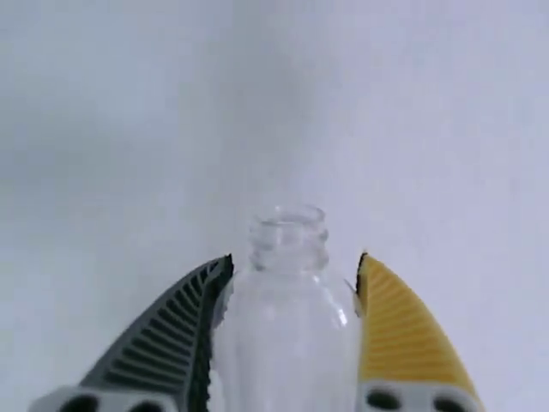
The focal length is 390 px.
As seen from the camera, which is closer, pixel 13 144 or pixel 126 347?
pixel 126 347

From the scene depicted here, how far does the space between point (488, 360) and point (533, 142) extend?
13.6 cm

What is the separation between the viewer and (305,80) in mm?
242

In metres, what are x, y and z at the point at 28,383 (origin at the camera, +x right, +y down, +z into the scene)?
(-0.132, 0.094, 0.207)

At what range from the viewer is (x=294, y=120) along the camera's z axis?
9.31 inches

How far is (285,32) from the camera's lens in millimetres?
246

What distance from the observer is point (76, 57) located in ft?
0.772

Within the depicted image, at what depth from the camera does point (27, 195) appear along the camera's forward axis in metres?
0.221

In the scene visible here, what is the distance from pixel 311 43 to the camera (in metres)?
0.247

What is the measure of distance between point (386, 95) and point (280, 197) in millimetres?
94

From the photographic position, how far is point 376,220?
0.229 m

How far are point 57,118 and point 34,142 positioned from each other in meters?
0.019

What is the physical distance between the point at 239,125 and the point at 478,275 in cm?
16.6

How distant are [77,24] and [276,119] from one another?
0.136 metres

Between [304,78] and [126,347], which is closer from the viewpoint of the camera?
[126,347]

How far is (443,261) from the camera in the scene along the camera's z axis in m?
0.227

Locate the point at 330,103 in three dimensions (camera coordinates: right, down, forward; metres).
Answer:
(0.034, -0.064, 0.239)

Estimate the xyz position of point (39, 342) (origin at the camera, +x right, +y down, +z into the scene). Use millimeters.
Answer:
(-128, 73, 210)

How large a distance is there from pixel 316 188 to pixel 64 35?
180 mm

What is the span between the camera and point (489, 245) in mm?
230
